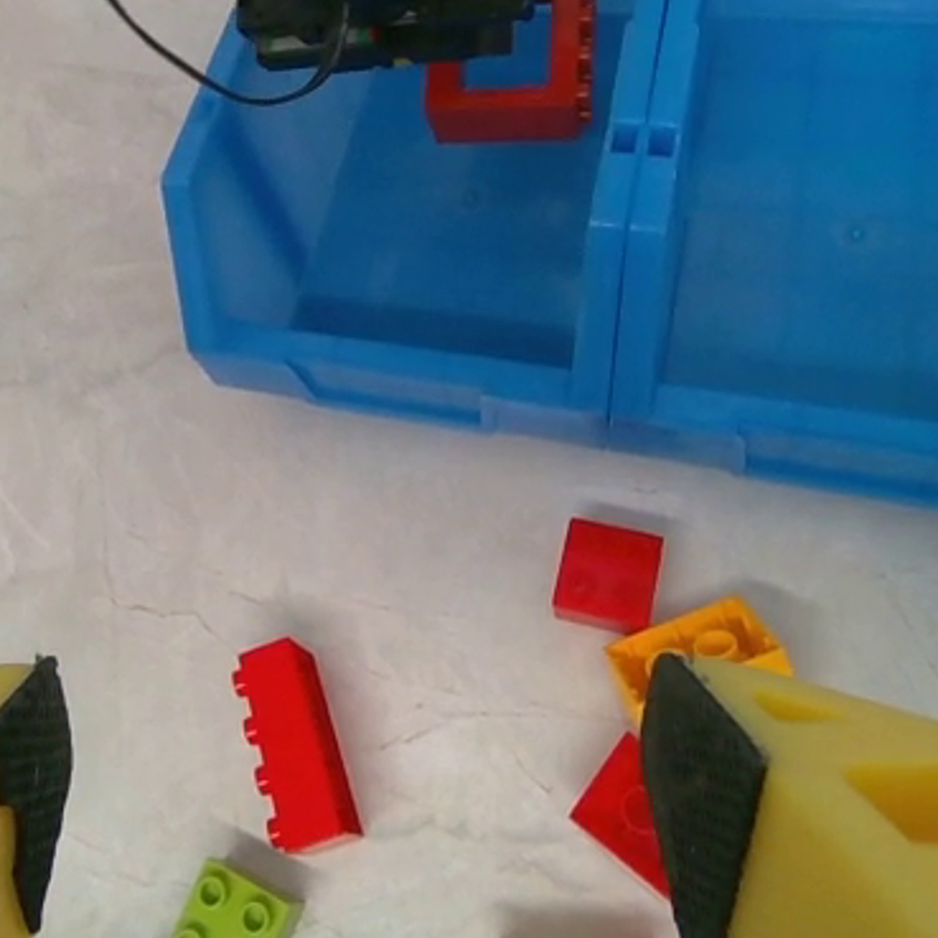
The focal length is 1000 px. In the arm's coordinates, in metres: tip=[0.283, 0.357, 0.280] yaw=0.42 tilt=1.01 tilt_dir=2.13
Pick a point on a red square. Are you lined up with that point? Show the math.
Red square: pixel (608, 570)
Where the gripper would land if it went straight down: (534, 864)
Gap right in the picture ≈ 0.035 m
Gap up in the picture ≈ 0.085 m
Picture right, in the arm's axes = (cos(yaw), sin(yaw)) = (cos(0.42), sin(0.42)) = (0.913, 0.408)
Picture up, in the arm's axes = (-sin(yaw), cos(yaw)) = (-0.408, 0.913)
Move = gap right × picture right + gap up × picture up = 0.035 × (0.913, 0.408) + 0.085 × (-0.408, 0.913) = (-0.003, 0.092) m
Target = tip + move = (0.283, 0.357) + (-0.003, 0.092) = (0.280, 0.449) m
Distance to move = √((-0.003)² + 0.092²) = 0.092 m
Lined up (within 0.02 m)? 0.092 ≥ 0.02, so no
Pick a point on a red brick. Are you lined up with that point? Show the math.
Red brick: pixel (298, 740)
Where the gripper would land if it went straight down: (534, 864)
Gap right in the picture ≈ -0.069 m
Gap up in the picture ≈ 0.035 m
Picture right, in the arm's axes = (cos(yaw), sin(yaw)) = (cos(0.42), sin(0.42)) = (0.913, 0.408)
Picture up, in the arm's axes = (-sin(yaw), cos(yaw)) = (-0.408, 0.913)
Move = gap right × picture right + gap up × picture up = -0.069 × (0.913, 0.408) + 0.035 × (-0.408, 0.913) = (-0.077, 0.004) m
Target = tip + move = (0.283, 0.357) + (-0.077, 0.004) = (0.206, 0.361) m
Distance to move = √((-0.077)² + 0.004²) = 0.077 m
Lined up (within 0.02 m)? 0.077 ≥ 0.02, so no
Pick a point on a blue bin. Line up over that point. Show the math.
Blue bin: pixel (400, 372)
Where the gripper would land if it went straight down: (534, 864)
Gap right in the picture ≈ -0.027 m
Gap up in the picture ≈ 0.148 m
Picture right, in the arm's axes = (cos(yaw), sin(yaw)) = (cos(0.42), sin(0.42)) = (0.913, 0.408)
Picture up, in the arm's axes = (-sin(yaw), cos(yaw)) = (-0.408, 0.913)
Move = gap right × picture right + gap up × picture up = -0.027 × (0.913, 0.408) + 0.148 × (-0.408, 0.913) = (-0.085, 0.124) m
Target = tip + move = (0.283, 0.357) + (-0.085, 0.124) = (0.198, 0.481) m
Distance to move = √((-0.085)² + 0.124²) = 0.150 m
Lined up already (within 0.02 m)? 0.150 ≥ 0.02, so no
